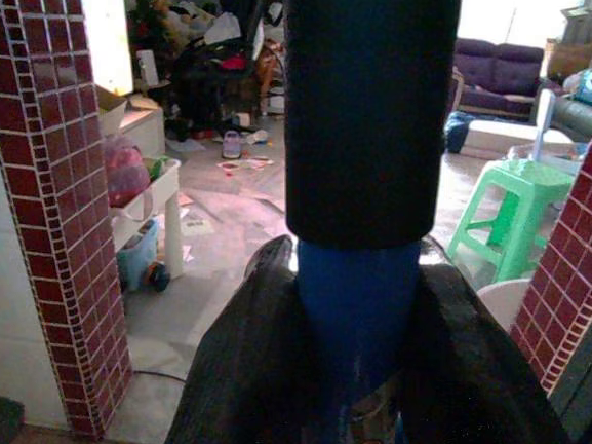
Prompt: Give me the direct distance from point x=28, y=429 to point x=457, y=278. Use centimetres.
Response: ~109.7 centimetres.

Prompt: how far is it point x=389, y=309 to point x=502, y=261
Use centimetres.
Response: ~155.3 centimetres.

Prompt: How far is point x=28, y=429 from me, looking through this camera in centimetres?
Response: ~89.2 centimetres.

Prompt: Can you tell how far point x=389, y=309 is from the camera in centimetres?
Response: ~6.6 centimetres.

Prompt: How far from the camera would you say point x=457, y=278 is in centimetres?
Response: ~7.3 centimetres.

Prompt: In terms of distance to the camera, which is greater: point x=502, y=261 or point x=44, y=301?
Response: Point x=502, y=261.

Prompt: Tell me the distance from the viewpoint to point x=136, y=266. Use centimetres.
Response: ~130.0 centimetres.

